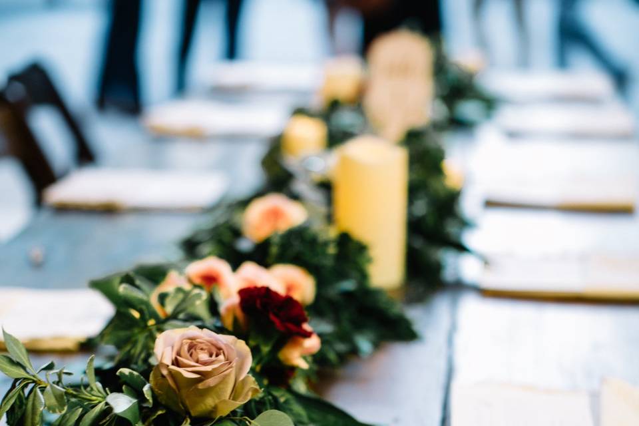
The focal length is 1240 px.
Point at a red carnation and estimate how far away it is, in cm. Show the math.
Location: (275, 309)
Opposite edges: (239, 291), (312, 332)
Size in pixels = sqrt((312 - 239)^2 + (332 - 291)^2) = 84 px
True size: about 5.8 cm
Depth = focal length * true size / size in pixels = 1240 * 5.8 / 84 = 85.6 cm
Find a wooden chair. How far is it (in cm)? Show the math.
Location: (53, 98)
Opposite edges: (22, 70), (94, 160)
Size in pixels = sqrt((94 - 22)^2 + (160 - 70)^2) = 115 px
True size: about 16.4 cm
Depth = focal length * true size / size in pixels = 1240 * 16.4 / 115 = 176.8 cm
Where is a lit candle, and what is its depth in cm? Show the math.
Location: (374, 204)
Opposite edges: (362, 136), (389, 287)
Size in pixels = sqrt((389 - 362)^2 + (287 - 136)^2) = 153 px
True size: about 13.9 cm
Depth = focal length * true size / size in pixels = 1240 * 13.9 / 153 = 112.7 cm
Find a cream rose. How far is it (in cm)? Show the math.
Location: (202, 373)
Opposite edges: (157, 358), (258, 387)
Size in pixels = sqrt((258 - 157)^2 + (387 - 358)^2) = 105 px
True size: about 6.8 cm
Depth = focal length * true size / size in pixels = 1240 * 6.8 / 105 = 80.3 cm
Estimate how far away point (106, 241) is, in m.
1.284
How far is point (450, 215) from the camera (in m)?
1.230
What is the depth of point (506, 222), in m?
1.305
